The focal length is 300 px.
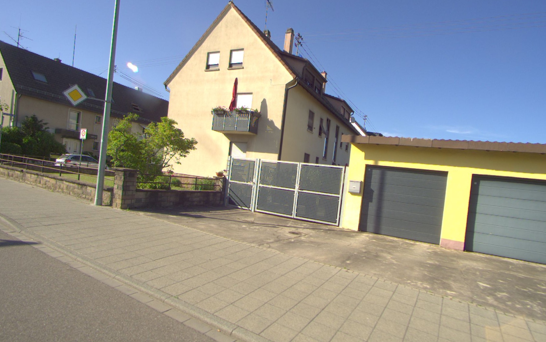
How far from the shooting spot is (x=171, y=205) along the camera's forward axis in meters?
9.94

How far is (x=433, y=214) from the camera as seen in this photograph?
891cm

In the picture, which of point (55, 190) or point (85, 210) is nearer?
point (85, 210)

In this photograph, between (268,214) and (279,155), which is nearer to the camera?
(268,214)

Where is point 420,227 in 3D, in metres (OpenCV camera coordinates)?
(4.50, 1.64, 9.03)

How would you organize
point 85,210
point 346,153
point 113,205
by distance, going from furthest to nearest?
point 346,153 > point 113,205 > point 85,210

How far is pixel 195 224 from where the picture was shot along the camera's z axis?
24.7 feet

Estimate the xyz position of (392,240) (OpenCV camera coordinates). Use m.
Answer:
(3.54, 1.99, 8.79)

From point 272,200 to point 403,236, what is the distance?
467cm

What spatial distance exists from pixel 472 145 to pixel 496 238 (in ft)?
8.39

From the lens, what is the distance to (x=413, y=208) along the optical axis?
29.9ft

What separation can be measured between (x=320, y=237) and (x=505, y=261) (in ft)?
15.6

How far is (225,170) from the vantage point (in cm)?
1445

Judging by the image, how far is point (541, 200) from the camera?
7801mm

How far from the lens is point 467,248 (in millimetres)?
8437

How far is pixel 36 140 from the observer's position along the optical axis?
2628 centimetres

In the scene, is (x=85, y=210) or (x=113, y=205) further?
(x=113, y=205)

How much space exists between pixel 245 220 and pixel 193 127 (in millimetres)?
11491

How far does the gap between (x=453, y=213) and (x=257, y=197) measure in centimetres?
656

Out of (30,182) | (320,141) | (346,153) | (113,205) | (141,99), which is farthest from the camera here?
(141,99)

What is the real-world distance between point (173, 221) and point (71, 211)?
252 centimetres

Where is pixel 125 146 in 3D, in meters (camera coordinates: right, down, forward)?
(-6.94, -1.12, 14.24)

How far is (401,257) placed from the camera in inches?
266
